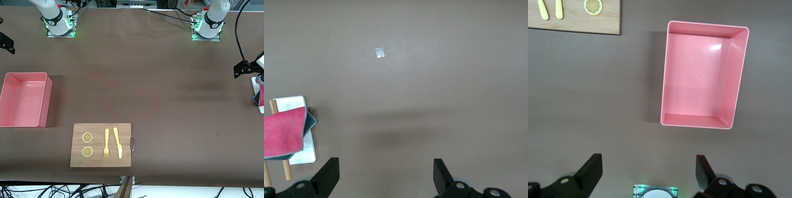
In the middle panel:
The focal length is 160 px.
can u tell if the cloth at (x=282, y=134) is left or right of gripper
My answer: left.
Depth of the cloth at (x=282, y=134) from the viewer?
Around 44.9 cm.
